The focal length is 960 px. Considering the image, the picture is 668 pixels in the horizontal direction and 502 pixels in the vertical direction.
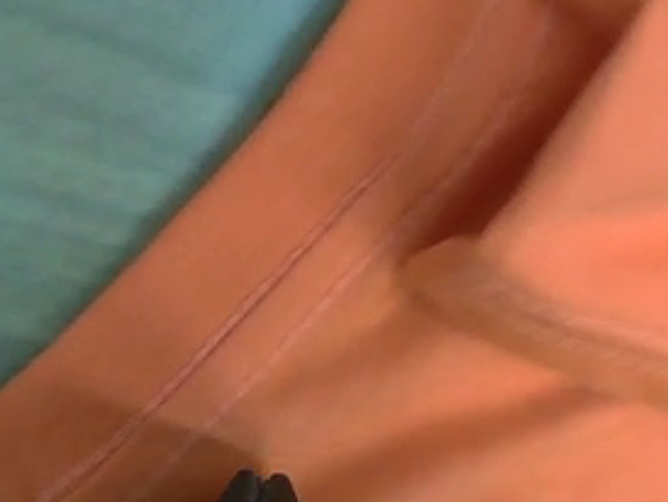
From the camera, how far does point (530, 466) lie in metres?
0.161

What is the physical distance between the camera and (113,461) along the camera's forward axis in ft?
0.463

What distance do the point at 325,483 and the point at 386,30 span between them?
7.0cm

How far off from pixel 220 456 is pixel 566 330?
0.187 feet

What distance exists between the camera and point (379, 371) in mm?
148

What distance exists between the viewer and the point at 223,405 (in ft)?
0.469

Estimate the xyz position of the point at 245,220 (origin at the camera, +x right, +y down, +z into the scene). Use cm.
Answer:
(-1.3, -0.4, 13.9)

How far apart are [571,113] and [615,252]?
2.2 cm

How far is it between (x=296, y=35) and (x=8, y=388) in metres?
0.065

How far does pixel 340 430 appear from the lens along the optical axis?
0.489ft

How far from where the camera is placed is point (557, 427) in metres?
0.159

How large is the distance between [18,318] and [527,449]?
8.5 centimetres

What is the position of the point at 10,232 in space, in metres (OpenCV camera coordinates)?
(-0.045, -0.002, 0.131)

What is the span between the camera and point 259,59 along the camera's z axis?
0.444ft

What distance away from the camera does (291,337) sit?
5.64 inches

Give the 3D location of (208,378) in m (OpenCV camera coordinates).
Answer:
(-0.019, 0.019, 0.142)

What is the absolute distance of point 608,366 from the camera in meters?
0.155

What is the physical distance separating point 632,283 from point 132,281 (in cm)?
7.6
